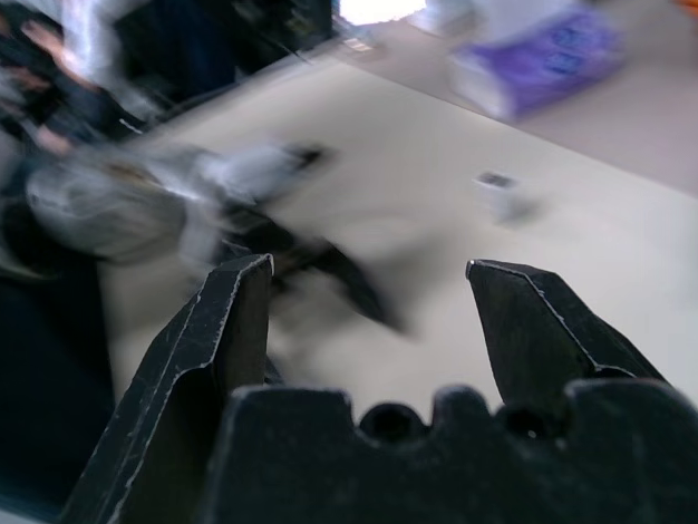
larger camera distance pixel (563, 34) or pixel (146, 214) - Pixel (563, 34)
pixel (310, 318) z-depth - 315 millimeters
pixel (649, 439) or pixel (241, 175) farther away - Pixel (241, 175)
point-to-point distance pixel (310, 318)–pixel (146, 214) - 145 millimeters
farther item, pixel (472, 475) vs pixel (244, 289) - Pixel (244, 289)
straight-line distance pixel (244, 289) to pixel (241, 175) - 187 millimeters
